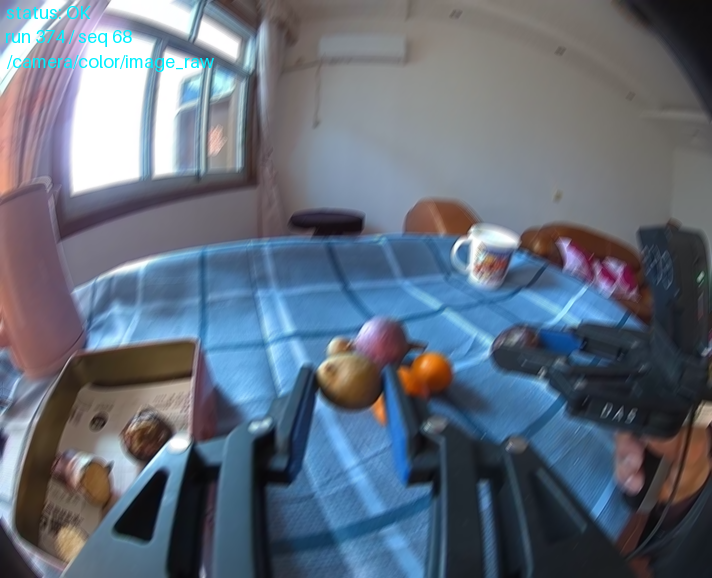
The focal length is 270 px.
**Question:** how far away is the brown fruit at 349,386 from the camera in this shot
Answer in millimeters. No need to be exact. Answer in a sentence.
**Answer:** The depth at the brown fruit at 349,386 is 106 mm.

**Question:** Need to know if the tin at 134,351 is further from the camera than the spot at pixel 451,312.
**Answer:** nope

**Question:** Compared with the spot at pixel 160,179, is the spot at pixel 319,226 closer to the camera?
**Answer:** nope

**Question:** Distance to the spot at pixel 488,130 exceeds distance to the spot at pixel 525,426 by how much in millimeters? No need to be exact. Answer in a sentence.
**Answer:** The distance from the camera to the spot at pixel 488,130 exceeds that to the spot at pixel 525,426 by 1719 mm.

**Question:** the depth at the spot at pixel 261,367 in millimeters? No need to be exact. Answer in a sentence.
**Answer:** The distance from the camera to the spot at pixel 261,367 is 245 mm.

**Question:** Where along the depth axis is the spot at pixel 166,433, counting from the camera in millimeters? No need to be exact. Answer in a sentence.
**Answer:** Relative to the camera, the spot at pixel 166,433 sits at a depth of 141 mm.

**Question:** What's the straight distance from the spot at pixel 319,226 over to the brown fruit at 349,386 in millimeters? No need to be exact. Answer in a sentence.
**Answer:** Measured in 3D, the distance from the spot at pixel 319,226 to the brown fruit at 349,386 is 2001 mm.

